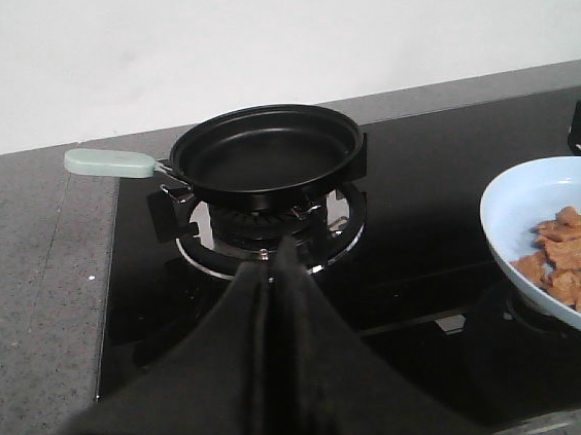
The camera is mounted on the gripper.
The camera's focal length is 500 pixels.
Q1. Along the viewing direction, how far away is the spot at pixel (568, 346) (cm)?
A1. 34.5 centimetres

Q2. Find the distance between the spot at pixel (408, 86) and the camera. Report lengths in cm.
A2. 75.0 centimetres

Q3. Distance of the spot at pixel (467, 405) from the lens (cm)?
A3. 31.6 centimetres

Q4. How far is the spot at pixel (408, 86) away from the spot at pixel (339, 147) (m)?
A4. 0.350 metres

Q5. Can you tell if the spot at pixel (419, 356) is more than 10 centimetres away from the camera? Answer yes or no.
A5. yes

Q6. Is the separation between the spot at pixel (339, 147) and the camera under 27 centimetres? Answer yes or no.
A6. no

